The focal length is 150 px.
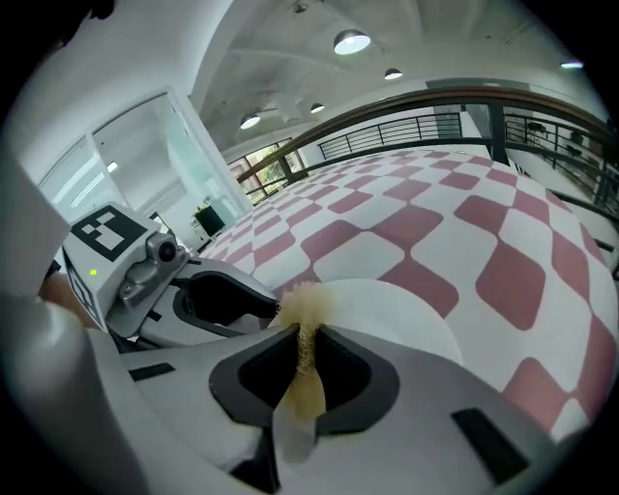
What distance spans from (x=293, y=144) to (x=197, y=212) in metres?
1.963

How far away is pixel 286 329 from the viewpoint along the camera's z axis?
93 mm

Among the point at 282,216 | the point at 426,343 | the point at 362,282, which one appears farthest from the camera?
the point at 282,216

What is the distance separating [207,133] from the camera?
3.471 feet

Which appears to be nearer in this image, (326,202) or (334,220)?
(334,220)

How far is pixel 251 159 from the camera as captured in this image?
411.3 centimetres

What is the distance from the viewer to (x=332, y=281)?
152 mm

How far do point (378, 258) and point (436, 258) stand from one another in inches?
2.33

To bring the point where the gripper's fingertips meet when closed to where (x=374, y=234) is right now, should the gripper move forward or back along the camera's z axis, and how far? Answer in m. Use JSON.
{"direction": "forward", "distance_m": 0.071}

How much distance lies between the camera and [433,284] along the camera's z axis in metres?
0.100

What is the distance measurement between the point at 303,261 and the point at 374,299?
0.110 metres

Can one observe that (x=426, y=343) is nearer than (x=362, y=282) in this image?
Yes

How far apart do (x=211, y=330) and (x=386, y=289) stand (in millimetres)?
138

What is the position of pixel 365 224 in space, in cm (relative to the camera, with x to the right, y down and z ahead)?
(8.0, -3.8, 20.1)

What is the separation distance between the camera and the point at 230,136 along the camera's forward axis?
291.2 centimetres

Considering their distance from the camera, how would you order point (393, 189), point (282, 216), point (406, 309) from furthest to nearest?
point (282, 216) > point (393, 189) > point (406, 309)

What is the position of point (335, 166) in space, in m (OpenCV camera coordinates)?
(0.119, -0.397, 0.621)

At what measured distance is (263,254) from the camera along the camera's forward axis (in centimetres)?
26.2

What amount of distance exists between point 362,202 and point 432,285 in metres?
0.194

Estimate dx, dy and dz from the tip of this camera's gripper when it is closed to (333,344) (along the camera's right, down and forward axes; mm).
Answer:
(21, 3, -29)

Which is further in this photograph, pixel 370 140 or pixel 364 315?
pixel 370 140

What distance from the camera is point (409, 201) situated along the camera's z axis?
0.645 feet

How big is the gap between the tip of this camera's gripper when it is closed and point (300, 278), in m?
0.072

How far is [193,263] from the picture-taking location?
0.416ft

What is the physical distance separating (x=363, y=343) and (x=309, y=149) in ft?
22.329

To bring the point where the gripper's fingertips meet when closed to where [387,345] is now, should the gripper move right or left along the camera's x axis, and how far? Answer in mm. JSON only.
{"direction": "right", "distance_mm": 50}

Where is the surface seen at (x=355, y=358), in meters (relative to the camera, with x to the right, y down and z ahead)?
(0.022, 0.053, 0.060)
